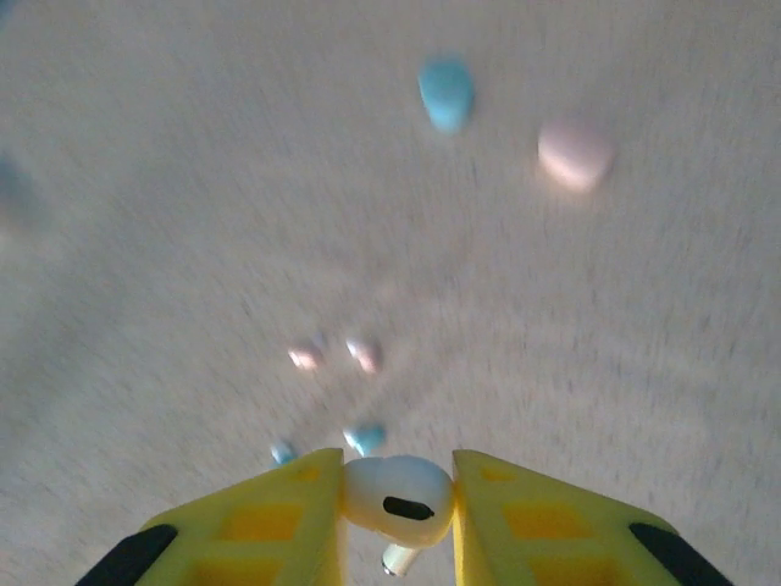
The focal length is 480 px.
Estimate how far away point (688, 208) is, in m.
0.355
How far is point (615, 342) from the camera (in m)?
0.333
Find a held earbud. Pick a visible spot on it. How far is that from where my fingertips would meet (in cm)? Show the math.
Where the fingertips would meet: at (399, 475), depth ≈ 9.3 cm
Held earbud: at (397, 487), depth ≈ 8.2 cm
Forward = object depth - fingertip depth = 8.2 - 9.3 = -1.1 cm
Right of the fingertips ≈ -0.1 cm
Down from the fingertips ≈ -0.2 cm
Total distance = sqrt(forward^2 + right^2 + down^2) = sqrt((-1.1)^2 + (-0.1)^2 + (-0.2)^2) = 1.1 cm
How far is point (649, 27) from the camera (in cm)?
41.1
